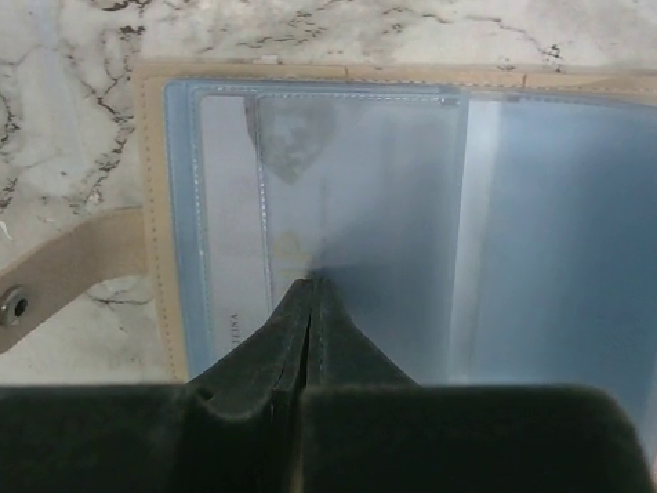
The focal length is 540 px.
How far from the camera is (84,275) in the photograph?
15.7 centimetres

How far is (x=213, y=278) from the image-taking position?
0.16 metres

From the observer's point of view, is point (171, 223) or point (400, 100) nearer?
point (400, 100)

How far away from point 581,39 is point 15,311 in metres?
0.15

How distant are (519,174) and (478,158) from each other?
0.01 metres

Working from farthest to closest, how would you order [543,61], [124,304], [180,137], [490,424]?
[124,304] → [180,137] → [543,61] → [490,424]

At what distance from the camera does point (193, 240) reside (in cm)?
15.8

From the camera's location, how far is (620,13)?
12.1 cm

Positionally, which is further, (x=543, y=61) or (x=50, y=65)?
(x=50, y=65)

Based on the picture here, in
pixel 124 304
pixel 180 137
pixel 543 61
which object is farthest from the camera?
pixel 124 304

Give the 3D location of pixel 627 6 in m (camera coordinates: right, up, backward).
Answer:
(0.069, 0.055, -0.120)

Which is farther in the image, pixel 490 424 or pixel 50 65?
pixel 50 65

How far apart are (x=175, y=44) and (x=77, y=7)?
29 millimetres

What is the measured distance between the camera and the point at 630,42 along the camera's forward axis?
0.12 meters

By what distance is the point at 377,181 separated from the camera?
0.14 m

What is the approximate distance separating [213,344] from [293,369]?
0.09m

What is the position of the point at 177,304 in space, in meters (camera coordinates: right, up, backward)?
(-0.047, -0.018, -0.170)

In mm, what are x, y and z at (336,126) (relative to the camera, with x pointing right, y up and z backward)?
(2, 31, -138)

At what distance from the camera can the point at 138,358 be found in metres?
0.18

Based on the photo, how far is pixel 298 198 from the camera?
0.15 metres

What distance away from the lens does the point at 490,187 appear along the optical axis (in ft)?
0.45

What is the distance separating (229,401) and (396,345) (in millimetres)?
93

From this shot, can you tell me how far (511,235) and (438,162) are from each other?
27 millimetres
